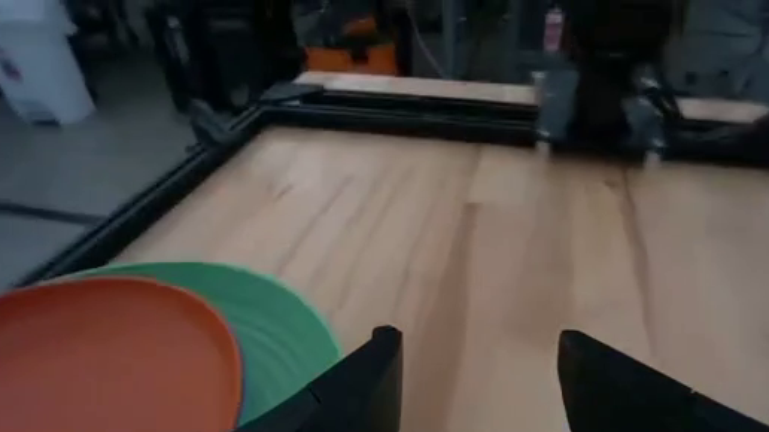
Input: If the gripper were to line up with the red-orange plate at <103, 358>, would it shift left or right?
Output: left
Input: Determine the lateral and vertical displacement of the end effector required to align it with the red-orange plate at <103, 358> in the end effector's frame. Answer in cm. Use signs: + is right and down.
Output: [-20.1, 8.0]
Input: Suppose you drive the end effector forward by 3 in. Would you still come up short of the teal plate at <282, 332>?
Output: Yes
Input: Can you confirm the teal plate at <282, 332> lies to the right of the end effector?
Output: No
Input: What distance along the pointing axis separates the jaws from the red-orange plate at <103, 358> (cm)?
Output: 13.6
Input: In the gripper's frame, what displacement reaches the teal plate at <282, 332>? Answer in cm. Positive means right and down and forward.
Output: [-10.4, 7.1, 15.0]
